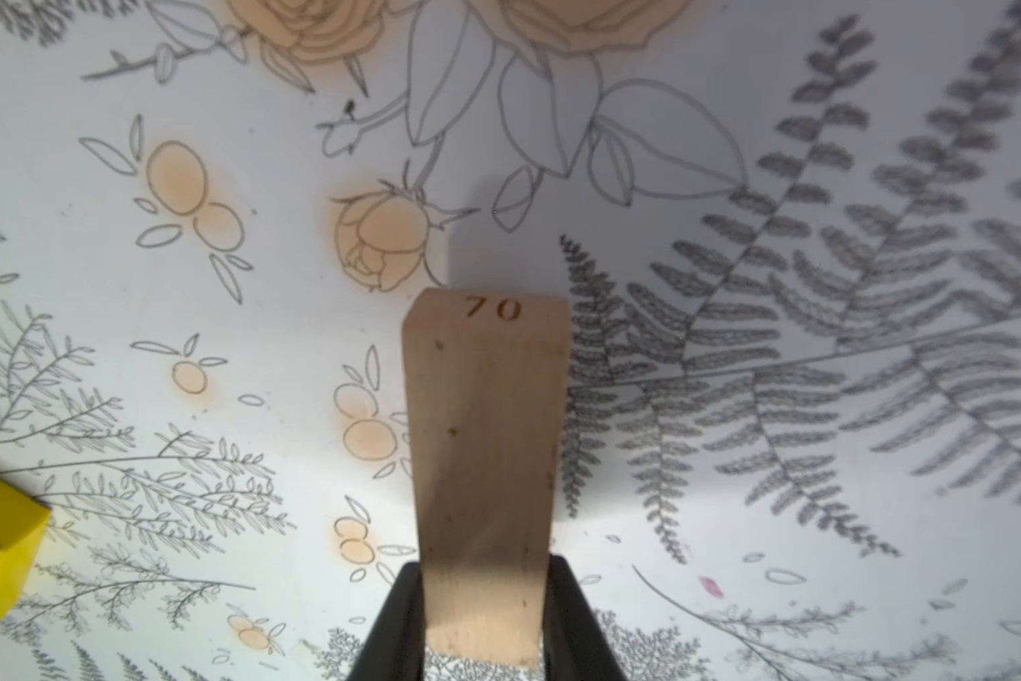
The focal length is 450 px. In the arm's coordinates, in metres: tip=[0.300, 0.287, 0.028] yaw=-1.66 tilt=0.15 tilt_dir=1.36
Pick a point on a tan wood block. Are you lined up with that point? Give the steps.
Tan wood block: at (509, 421)
Going straight down, the gripper lands at: (480, 585)
Error right in the picture ≈ 0.005 m
Error up in the picture ≈ 0.043 m
Picture right, in the arm's axes = (cos(yaw), sin(yaw)) = (cos(-1.66), sin(-1.66)) = (-0.089, -0.996)
Picture up, in the arm's axes = (-sin(yaw), cos(yaw)) = (0.996, -0.089)
Move = error right × picture right + error up × picture up = 0.005 × (-0.089, -0.996) + 0.043 × (0.996, -0.089) = (0.042, -0.009) m
Target = tip + move = (0.300, 0.287) + (0.042, -0.009) = (0.342, 0.278) m
Length of the move = √(0.042² + (-0.009)²) = 0.043 m
Lined up (within 0.02 m)? 0.043 ≥ 0.02, so no
